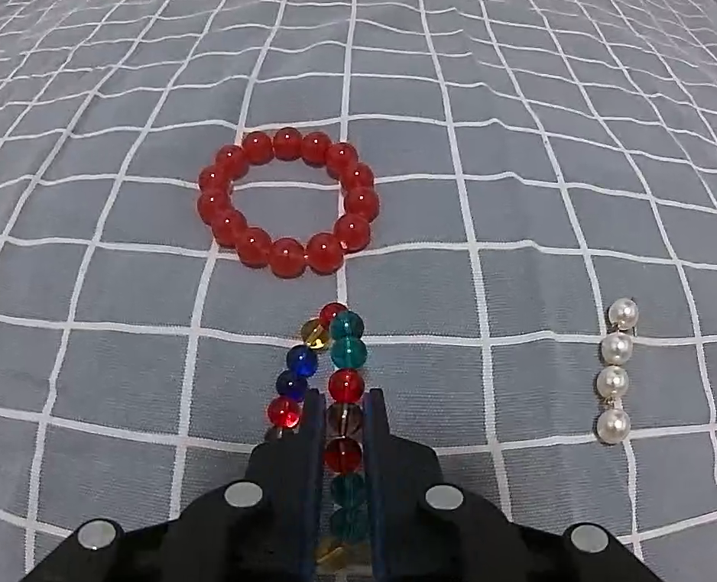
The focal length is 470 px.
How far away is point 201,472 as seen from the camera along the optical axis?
0.128 metres

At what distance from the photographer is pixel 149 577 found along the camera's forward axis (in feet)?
0.205

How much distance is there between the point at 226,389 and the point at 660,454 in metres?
0.149

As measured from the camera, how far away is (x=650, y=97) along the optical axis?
9.85 inches

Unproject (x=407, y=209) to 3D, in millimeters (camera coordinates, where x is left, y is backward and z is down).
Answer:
(-19, -181, -32)

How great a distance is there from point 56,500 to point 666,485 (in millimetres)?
203

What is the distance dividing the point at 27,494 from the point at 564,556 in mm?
154

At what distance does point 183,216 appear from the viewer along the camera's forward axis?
0.176 metres

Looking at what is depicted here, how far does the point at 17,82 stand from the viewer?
23.7 cm

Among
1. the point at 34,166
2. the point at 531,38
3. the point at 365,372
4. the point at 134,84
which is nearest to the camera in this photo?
the point at 365,372

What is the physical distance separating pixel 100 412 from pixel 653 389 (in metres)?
0.192

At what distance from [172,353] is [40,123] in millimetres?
177

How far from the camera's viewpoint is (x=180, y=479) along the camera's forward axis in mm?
126

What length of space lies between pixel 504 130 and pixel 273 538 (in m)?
0.201

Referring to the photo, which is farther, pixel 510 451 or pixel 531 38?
pixel 531 38

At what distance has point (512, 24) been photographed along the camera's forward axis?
0.953 ft

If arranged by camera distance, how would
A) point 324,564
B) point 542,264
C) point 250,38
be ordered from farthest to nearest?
point 250,38
point 542,264
point 324,564

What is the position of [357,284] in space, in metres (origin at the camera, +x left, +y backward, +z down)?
(0.000, -0.165, -0.002)

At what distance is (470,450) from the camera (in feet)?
0.444

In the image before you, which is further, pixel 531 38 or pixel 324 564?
pixel 531 38

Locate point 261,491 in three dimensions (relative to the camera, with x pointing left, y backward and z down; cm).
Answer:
(1.7, -7.8, 3.6)

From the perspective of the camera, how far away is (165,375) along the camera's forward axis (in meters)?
0.141

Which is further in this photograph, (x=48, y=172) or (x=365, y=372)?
(x=48, y=172)
